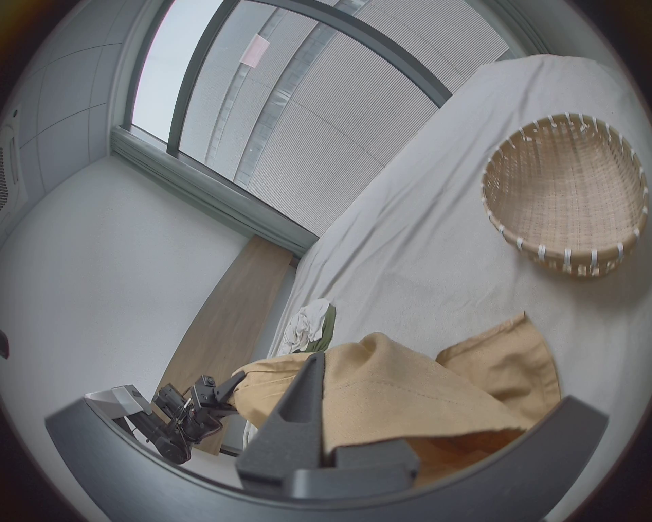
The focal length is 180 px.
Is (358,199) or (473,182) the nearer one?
(473,182)

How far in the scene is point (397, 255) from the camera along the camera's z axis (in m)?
0.460

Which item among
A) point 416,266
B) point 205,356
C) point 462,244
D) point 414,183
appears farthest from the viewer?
point 205,356

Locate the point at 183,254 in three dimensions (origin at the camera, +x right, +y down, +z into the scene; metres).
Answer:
(-1.020, -0.052, 1.057)

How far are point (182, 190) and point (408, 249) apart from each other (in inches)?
68.57

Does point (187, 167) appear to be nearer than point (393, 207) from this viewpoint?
No

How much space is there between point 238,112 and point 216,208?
2.540ft

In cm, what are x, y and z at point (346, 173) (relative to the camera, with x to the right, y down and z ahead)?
(14.8, -61.9, 115.8)

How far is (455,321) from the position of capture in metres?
0.236

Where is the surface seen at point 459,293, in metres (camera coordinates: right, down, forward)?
(0.231, 0.055, 0.254)

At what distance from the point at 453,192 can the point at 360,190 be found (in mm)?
911

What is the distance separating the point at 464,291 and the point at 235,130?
158.9 centimetres

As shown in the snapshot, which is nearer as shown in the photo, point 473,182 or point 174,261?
point 473,182

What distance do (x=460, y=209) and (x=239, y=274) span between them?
4.150 feet

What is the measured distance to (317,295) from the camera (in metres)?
0.794

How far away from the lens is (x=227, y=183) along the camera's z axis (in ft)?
4.261

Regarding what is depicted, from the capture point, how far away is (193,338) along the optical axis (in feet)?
2.542

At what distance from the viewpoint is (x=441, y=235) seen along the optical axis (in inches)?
13.80

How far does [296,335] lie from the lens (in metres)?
0.639

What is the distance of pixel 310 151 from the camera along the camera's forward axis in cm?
110.0

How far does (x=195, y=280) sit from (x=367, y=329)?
114.4cm

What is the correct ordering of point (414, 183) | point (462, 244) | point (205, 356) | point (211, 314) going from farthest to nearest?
point (211, 314), point (205, 356), point (414, 183), point (462, 244)

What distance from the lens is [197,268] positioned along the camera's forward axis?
1068 mm
